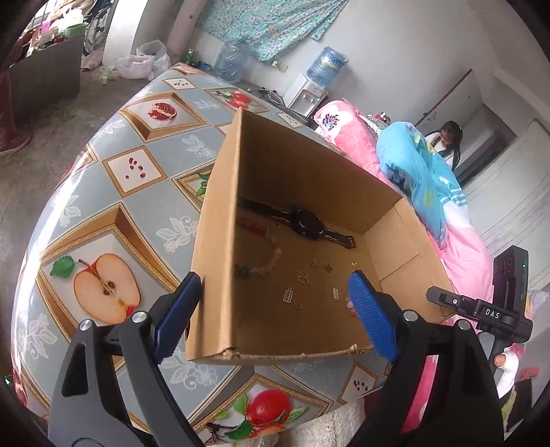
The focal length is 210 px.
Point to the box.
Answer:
(213, 240)

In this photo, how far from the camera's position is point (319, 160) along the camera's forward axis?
255mm

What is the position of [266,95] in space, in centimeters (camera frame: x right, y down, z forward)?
(-9.2, -117.9, 176.7)

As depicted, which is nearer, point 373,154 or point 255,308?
point 255,308

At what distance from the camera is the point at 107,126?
220mm

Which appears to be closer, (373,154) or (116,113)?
(116,113)

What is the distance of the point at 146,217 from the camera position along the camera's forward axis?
0.20 m

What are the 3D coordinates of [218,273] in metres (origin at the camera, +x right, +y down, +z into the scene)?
(-0.028, 0.026, 0.097)

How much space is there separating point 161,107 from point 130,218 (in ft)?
0.75

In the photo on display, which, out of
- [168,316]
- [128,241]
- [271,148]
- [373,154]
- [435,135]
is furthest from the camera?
[435,135]

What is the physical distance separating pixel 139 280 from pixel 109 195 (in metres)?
0.10

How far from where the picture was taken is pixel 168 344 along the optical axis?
0.06 meters

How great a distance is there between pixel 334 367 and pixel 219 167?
10.54 inches

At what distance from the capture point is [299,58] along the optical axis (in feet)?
5.21

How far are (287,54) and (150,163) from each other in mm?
2008

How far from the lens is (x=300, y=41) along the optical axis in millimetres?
1431

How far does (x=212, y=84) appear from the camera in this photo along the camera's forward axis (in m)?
0.43

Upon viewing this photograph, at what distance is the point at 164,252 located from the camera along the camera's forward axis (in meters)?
0.19
